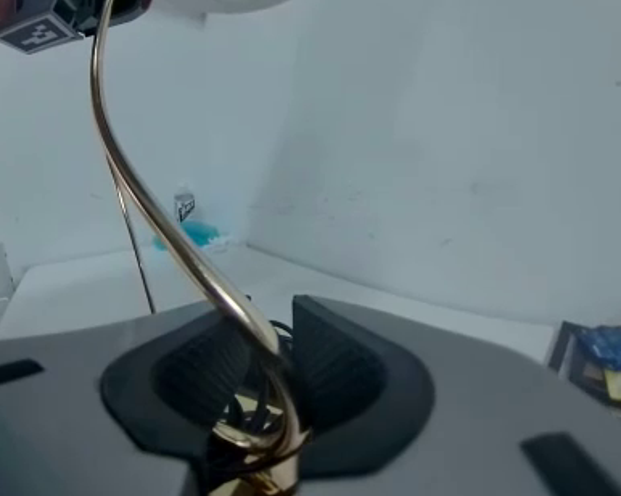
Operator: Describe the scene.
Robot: A dark gripper is in the foreground, with a shiny gold-coloured curved metal piece running up from between its jaws to the top left. Behind it is a white surface against plain pale walls, with a small bottle and something turquoise near the corner. A dark-edged container or frame with blue and yellow items is at the right edge.
Operator: the depth at the surface at column 378, row 237? (Unit: centimetres)
Robot: 45.0 centimeters
Operator: Along the viewing direction, how far away is the surface at column 473, row 105? (Unit: centimetres)
Robot: 27.8 centimeters
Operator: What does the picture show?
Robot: A close view from a gripper with a curved gold-coloured metal object at its jaws, above a white surface in a pale-walled room.
Operator: Checking: how far is the point at pixel column 69, row 293 from my camera right now? (Unit: centimetres)
Robot: 38.8 centimeters
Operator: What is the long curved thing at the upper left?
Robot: A shiny gold-coloured metal rod or strip
Operator: how far away is the point at pixel column 69, row 293 from the surface at column 473, row 105
(Unit: centimetres)
Robot: 81.7 centimeters
